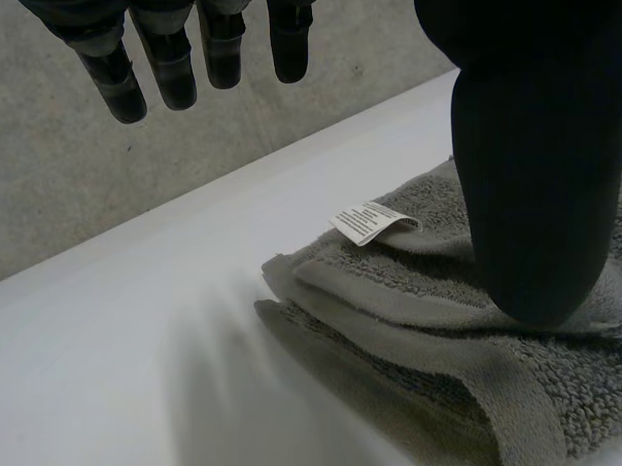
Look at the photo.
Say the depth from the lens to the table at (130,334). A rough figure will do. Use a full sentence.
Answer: As far as I can tell, the table at (130,334) is 11 in from the camera.
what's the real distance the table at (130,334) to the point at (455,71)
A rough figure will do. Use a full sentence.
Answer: The table at (130,334) and the point at (455,71) are 31 in apart.
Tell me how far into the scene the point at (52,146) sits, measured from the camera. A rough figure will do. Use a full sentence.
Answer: From where the picture was taken, the point at (52,146) is about 23 in away.
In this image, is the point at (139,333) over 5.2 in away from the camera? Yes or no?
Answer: yes
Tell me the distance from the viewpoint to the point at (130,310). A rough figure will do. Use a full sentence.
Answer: The range from the camera to the point at (130,310) is 13 in.
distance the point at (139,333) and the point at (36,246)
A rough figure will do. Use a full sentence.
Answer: The point at (36,246) lies at a distance from the point at (139,333) of about 17 in.
